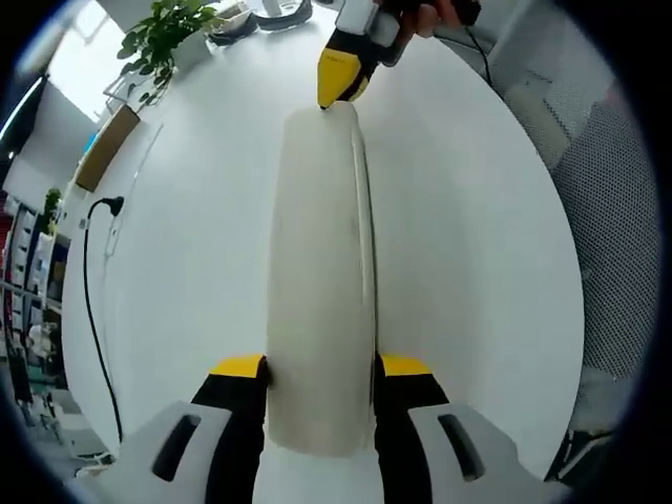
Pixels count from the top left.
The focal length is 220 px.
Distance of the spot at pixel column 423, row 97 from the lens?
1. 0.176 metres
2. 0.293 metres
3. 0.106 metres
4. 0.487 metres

1

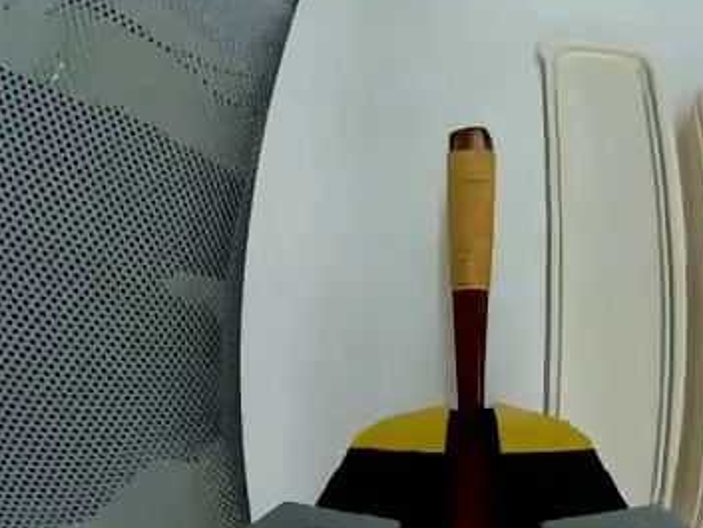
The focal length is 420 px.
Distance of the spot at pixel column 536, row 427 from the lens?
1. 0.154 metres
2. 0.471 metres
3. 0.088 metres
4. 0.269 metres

3

